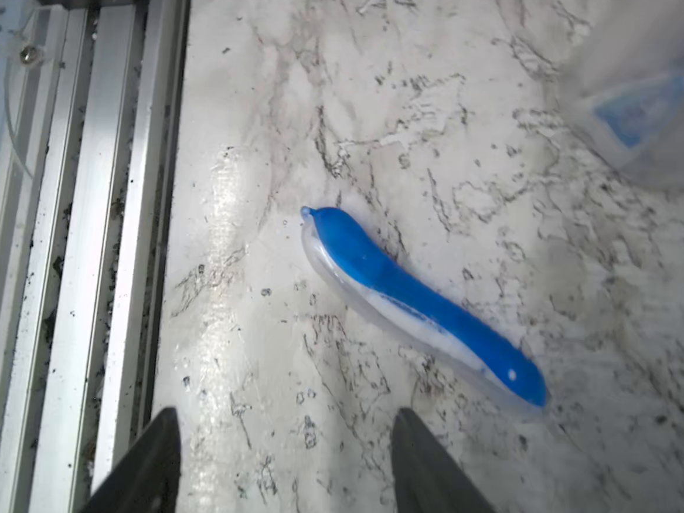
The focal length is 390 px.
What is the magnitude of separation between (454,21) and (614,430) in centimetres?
16.8

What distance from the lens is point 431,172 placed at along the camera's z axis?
0.582 ft

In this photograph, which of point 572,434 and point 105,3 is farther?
point 105,3

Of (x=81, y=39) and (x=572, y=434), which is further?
(x=81, y=39)

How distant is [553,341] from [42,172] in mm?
249

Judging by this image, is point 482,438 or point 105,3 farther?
point 105,3

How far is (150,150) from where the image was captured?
0.182 metres

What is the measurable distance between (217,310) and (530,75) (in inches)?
6.68

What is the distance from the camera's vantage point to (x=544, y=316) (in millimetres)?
171

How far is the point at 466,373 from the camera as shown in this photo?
0.166 m

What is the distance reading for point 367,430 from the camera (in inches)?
6.66

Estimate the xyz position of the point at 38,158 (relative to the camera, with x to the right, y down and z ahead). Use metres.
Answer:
(-0.160, -0.048, 0.183)

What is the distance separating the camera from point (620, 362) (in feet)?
0.552

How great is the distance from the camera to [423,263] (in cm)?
17.4

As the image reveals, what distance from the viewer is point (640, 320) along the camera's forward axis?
169 millimetres

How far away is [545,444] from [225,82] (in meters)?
0.199

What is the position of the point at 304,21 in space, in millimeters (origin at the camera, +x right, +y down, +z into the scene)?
(-19, -110, 187)

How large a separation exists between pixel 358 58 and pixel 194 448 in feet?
0.591

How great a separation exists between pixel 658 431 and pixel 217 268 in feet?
0.584

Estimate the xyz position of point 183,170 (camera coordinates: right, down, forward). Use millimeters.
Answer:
(-79, -40, 182)

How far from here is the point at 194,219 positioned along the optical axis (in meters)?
0.180
